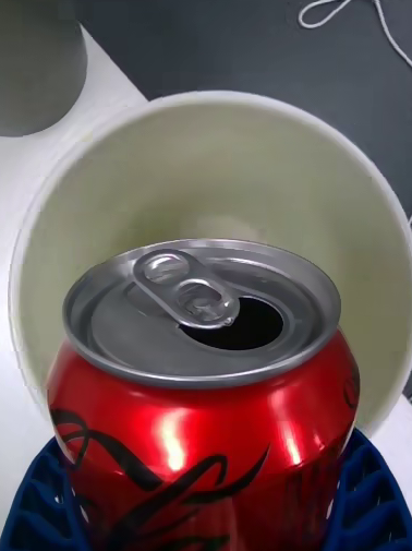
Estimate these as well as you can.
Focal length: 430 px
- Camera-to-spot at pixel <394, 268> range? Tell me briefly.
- 224 mm, roughly.
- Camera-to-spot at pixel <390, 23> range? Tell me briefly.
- 1150 mm, roughly.
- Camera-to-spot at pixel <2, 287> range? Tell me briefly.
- 452 mm, roughly.
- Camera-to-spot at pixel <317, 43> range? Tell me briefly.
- 1168 mm, roughly.
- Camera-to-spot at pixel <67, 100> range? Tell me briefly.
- 435 mm, roughly.
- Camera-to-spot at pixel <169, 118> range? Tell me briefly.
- 222 mm, roughly.
